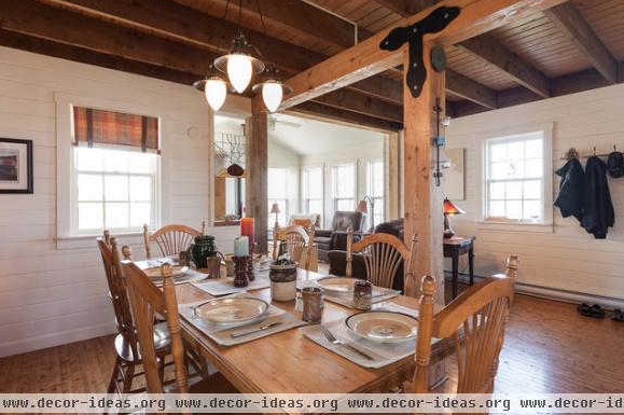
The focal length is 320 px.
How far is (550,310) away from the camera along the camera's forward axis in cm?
365

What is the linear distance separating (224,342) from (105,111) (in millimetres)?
3076

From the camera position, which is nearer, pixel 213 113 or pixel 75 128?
pixel 75 128

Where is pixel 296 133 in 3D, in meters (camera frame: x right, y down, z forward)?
(-0.39, -1.93, 8.45)

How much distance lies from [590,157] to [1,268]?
6035 mm

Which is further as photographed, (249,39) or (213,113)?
(213,113)

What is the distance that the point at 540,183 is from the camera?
4302mm

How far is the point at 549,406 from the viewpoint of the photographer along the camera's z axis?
77.8 inches

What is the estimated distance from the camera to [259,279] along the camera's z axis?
1.92 metres

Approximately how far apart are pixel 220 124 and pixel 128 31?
18.3ft

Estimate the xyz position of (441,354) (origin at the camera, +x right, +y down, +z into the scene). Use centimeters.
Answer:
(43, 49, 107)

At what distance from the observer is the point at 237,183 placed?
9191 mm

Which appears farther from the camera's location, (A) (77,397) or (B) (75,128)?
(B) (75,128)

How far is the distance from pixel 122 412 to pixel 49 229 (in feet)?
6.67

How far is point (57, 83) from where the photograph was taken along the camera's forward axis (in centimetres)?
293

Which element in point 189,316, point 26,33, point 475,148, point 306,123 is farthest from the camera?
point 306,123

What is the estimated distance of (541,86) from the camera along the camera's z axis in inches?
157

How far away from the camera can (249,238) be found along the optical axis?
2063mm

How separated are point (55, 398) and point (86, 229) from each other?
159 centimetres

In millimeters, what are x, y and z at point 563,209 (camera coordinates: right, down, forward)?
(3053, 26, 3910)

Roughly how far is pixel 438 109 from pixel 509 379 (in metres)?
1.97

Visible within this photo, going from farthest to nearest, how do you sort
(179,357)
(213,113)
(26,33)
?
1. (213,113)
2. (26,33)
3. (179,357)

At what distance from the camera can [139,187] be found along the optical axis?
138 inches
